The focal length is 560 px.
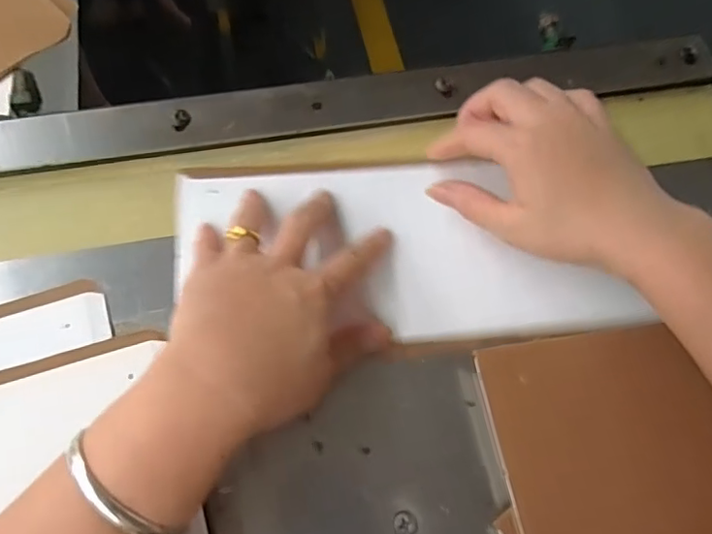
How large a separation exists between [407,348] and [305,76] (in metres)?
1.19

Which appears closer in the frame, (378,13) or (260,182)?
(260,182)

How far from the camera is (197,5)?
1.01m

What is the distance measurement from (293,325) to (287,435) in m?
0.08

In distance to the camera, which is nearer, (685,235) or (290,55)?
(685,235)

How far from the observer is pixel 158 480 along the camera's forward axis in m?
0.21

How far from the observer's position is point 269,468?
0.30 m

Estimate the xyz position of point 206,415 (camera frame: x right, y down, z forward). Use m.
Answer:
(-0.060, 0.059, 0.224)

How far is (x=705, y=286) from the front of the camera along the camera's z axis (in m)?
0.28

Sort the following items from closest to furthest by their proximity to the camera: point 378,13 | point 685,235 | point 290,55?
point 685,235 < point 290,55 < point 378,13

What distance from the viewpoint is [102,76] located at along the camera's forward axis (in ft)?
4.85

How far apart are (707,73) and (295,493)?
400 mm

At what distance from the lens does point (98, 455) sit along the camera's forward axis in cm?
21.2

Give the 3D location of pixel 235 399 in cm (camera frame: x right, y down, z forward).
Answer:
(-5.0, 5.4, 23.1)

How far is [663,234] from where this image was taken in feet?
0.92

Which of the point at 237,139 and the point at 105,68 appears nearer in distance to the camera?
the point at 237,139

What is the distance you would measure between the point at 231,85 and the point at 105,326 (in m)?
0.93

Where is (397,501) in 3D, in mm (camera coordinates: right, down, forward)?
(20, 120, 300)

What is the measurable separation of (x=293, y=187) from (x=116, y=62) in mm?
1373

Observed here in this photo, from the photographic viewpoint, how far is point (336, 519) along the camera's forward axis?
0.965ft

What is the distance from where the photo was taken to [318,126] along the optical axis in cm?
37.6

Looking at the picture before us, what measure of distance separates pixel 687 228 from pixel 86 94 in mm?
1288

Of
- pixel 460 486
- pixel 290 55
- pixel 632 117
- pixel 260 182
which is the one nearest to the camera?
pixel 460 486
